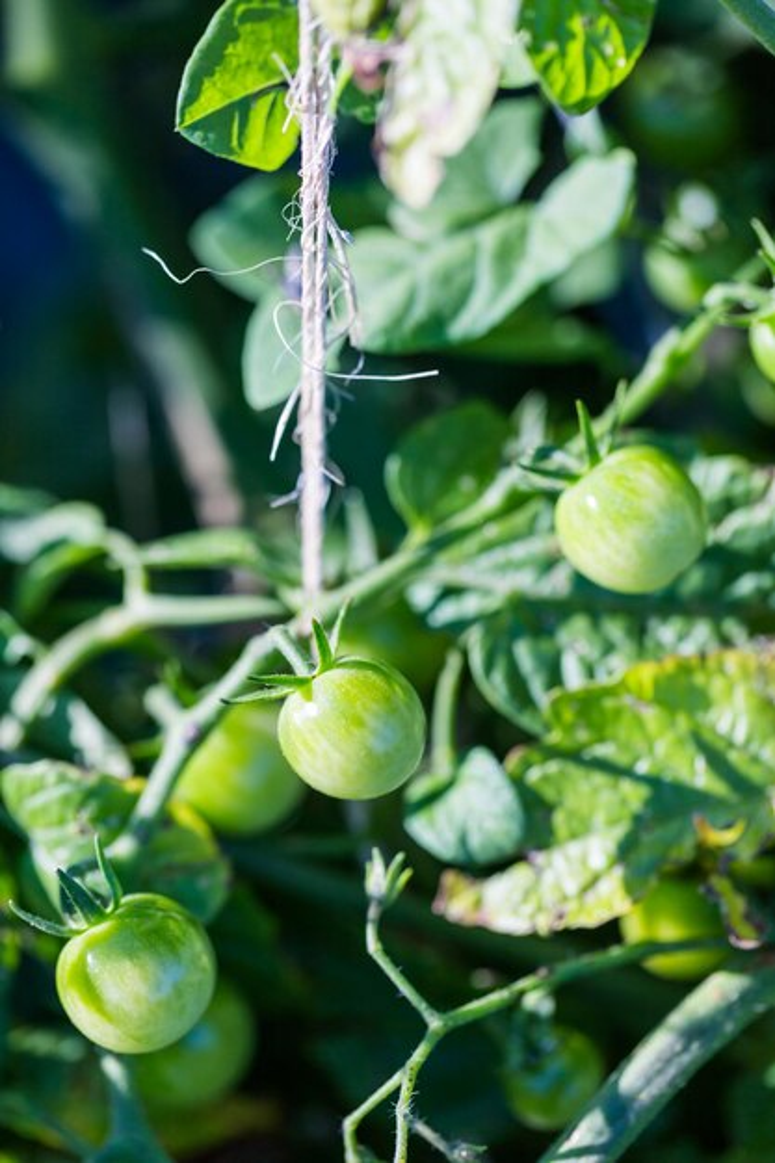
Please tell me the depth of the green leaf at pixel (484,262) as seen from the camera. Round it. about 49 cm
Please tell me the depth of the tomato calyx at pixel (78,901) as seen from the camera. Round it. about 41 cm
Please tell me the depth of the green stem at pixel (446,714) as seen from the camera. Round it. about 48 cm
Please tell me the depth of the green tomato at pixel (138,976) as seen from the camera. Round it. about 41 cm
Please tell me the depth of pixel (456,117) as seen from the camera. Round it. about 39 cm
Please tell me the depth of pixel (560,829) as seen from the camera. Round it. about 46 cm
